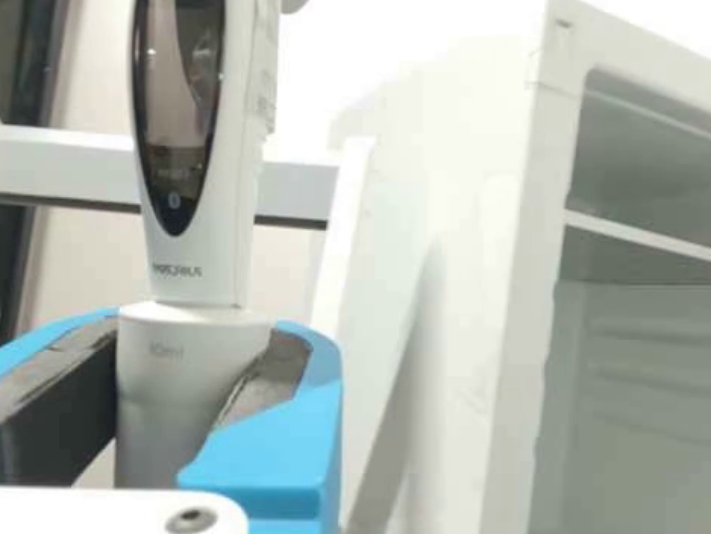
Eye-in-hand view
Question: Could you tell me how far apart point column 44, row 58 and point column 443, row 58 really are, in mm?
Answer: About 1108 millimetres apart.

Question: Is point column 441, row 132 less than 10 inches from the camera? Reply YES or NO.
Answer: NO

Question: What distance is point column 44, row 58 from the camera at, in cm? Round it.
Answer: About 133 centimetres from the camera.

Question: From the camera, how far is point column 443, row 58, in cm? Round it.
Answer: Roughly 47 centimetres from the viewpoint.

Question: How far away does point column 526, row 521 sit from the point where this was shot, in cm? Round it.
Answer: It's roughly 36 centimetres from the lens.

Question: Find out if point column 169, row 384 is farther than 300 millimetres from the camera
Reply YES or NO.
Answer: NO

